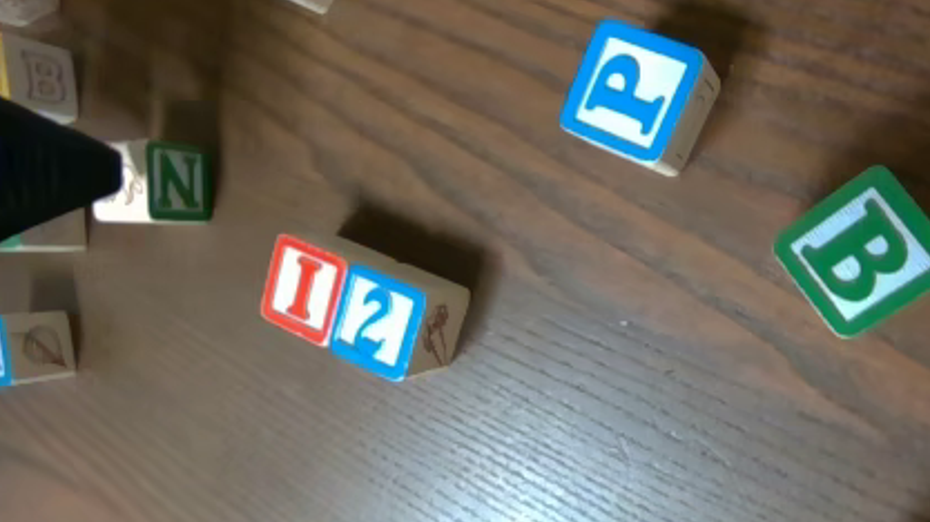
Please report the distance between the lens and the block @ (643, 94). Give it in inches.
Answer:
7.2 in.
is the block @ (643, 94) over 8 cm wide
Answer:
No.
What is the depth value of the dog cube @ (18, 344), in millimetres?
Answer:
311 mm.
